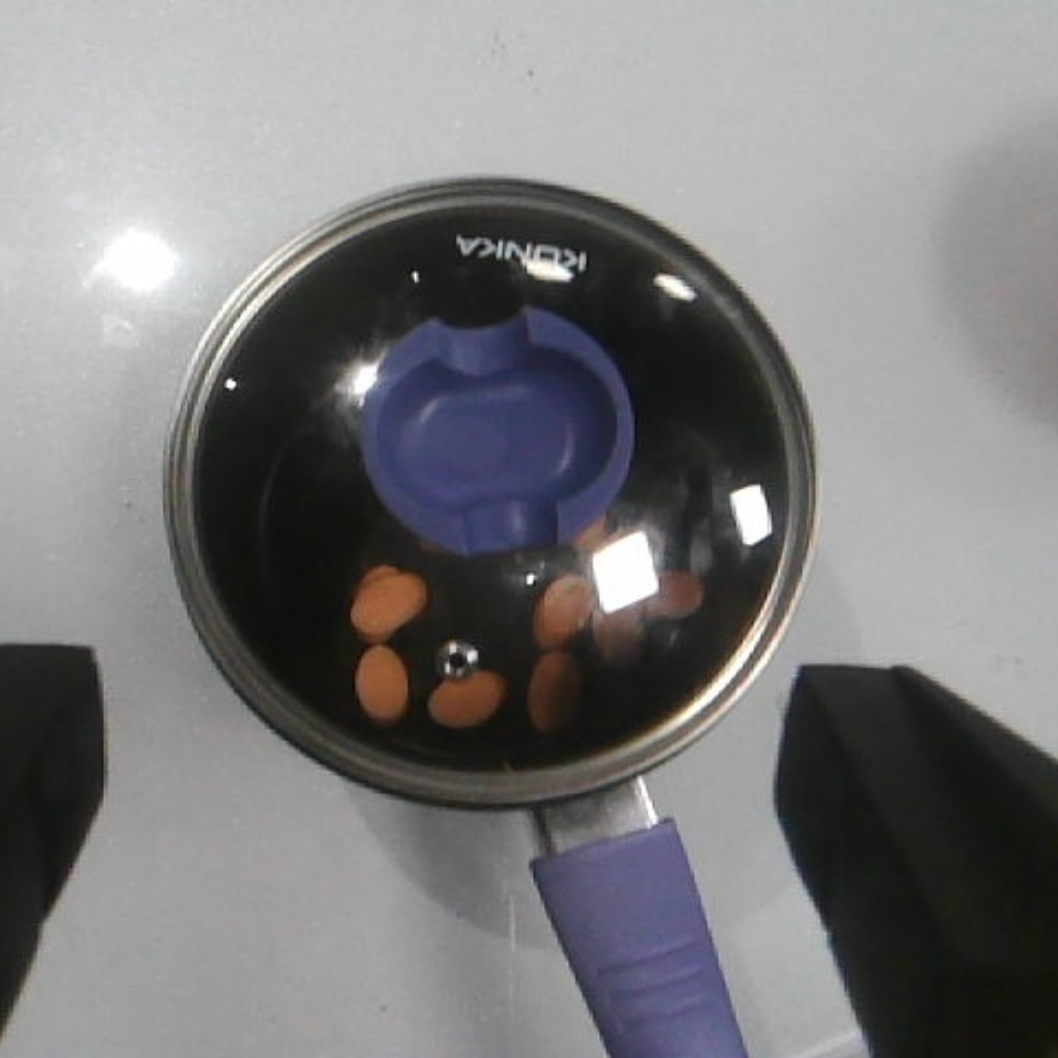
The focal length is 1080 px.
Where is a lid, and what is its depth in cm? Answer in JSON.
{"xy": [490, 486], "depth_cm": 24.2}
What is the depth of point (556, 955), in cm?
34.2
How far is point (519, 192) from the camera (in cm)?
30.7
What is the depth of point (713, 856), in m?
0.346
